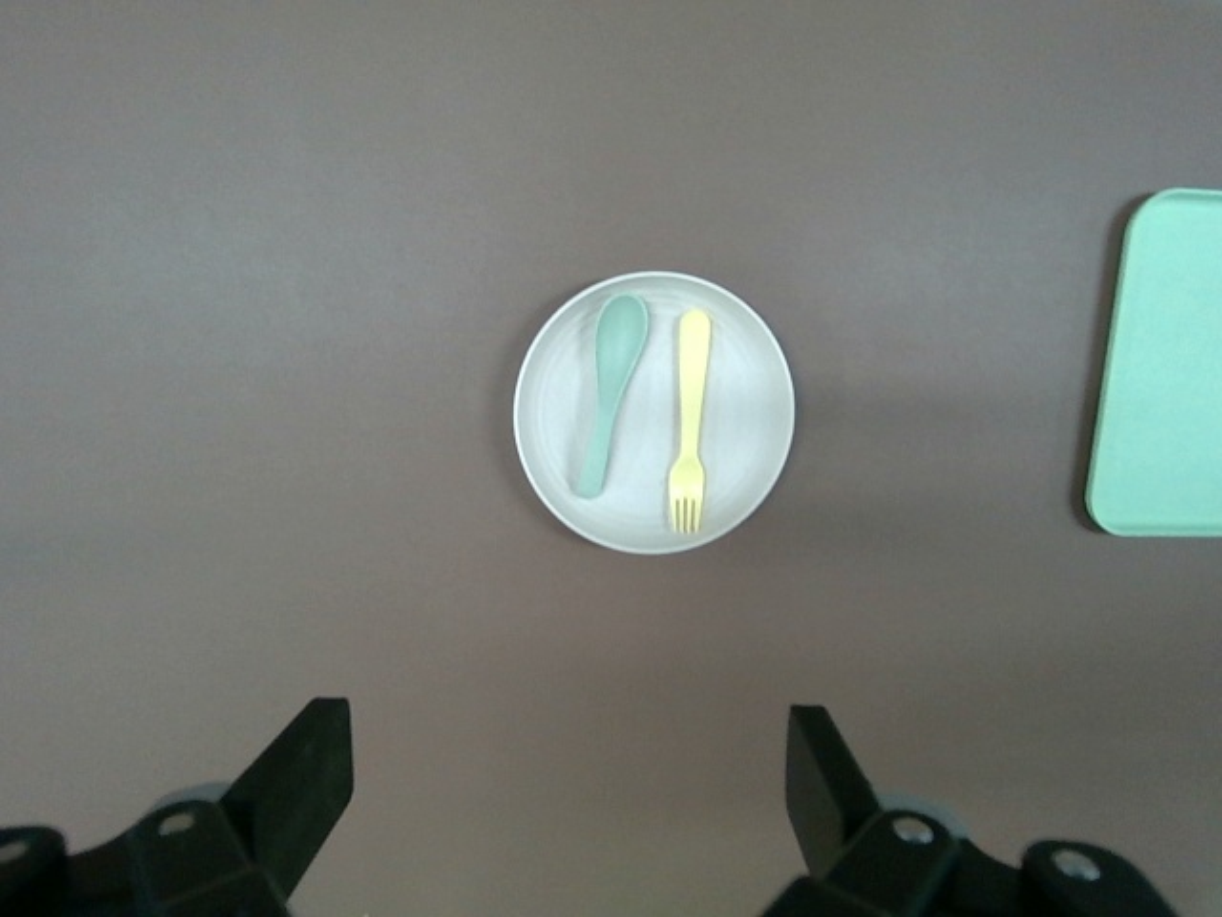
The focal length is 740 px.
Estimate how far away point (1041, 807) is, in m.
0.63
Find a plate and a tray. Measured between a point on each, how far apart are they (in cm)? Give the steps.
Plate: at (743, 409), depth ≈ 54.6 cm
Tray: at (1163, 365), depth ≈ 56.8 cm
Offset across the image ≈ 33.3 cm
Depth offset = 56.8 - 54.6 = 2.2 cm
Distance = √(offset across the image² + depth offset²) = √(33.3² + 2.2²) = 33.4 cm
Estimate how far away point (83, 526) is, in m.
0.51
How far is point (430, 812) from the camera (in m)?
0.58
